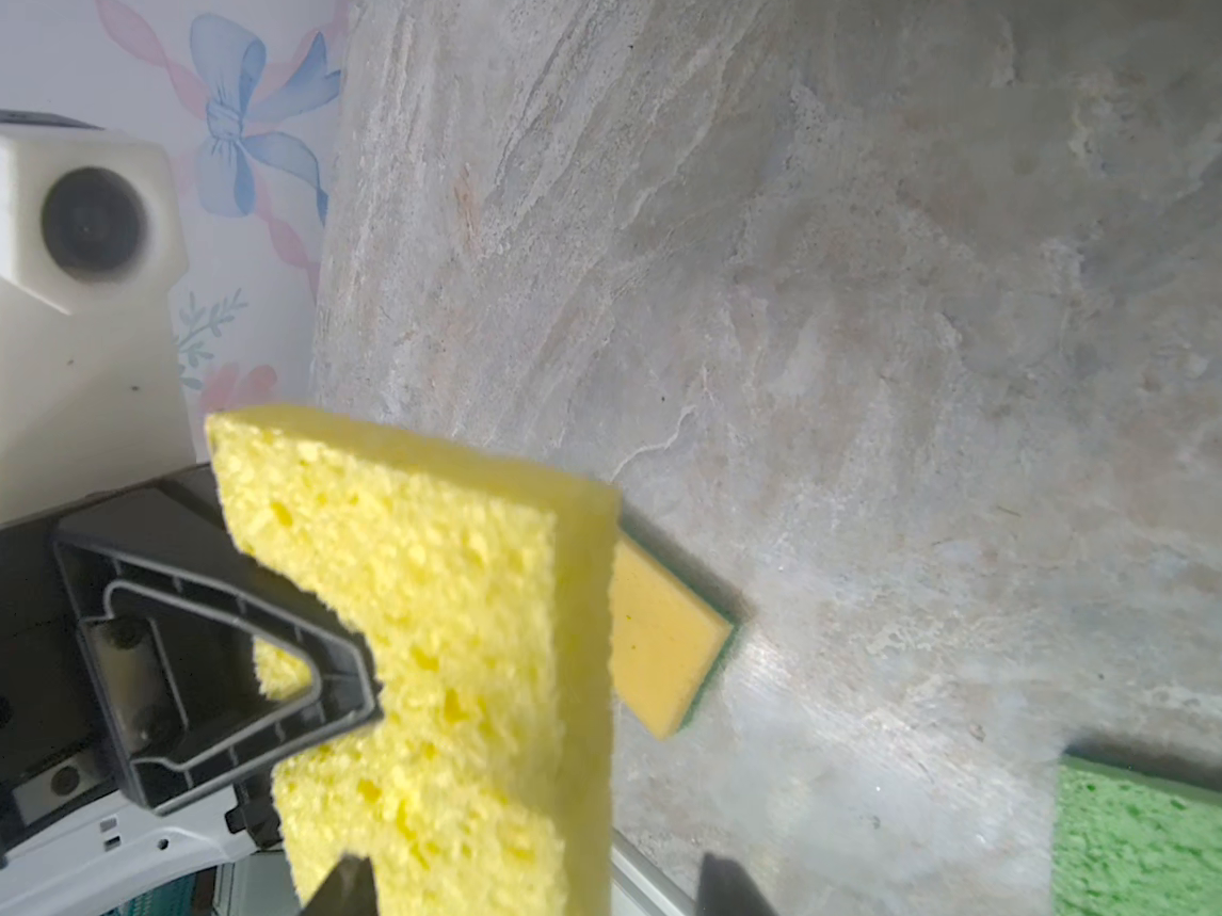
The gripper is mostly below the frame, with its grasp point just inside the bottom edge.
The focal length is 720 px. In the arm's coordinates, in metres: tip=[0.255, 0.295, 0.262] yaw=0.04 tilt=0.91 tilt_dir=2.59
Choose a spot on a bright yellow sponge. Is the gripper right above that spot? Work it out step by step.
Bright yellow sponge: pixel (451, 693)
Going straight down, the gripper lands at: (1012, 627)
Gap right in the picture: about -0.020 m
Gap up in the picture: about 0.021 m (as if seen from straight overhead; perspective puts the point's pixel below the landing spot)
Picture right, in the arm's axes = (cos(yaw), sin(yaw)) = (cos(0.04), sin(0.04)) = (0.999, 0.040)
Picture up, in the arm's axes = (-sin(yaw), cos(yaw)) = (-0.040, 0.999)
Move = gap right * picture right + gap up * picture up = -0.020 * (0.999, 0.040) + 0.021 * (-0.040, 0.999) = (-0.021, 0.020) m
Target = tip + move = (0.255, 0.295) + (-0.021, 0.020) = (0.234, 0.315) m
Length of the move = sqrt((-0.021)^2 + 0.020^2) = 0.029 m
Lined up (within 0.02 m)? 0.029 >= 0.02, so no
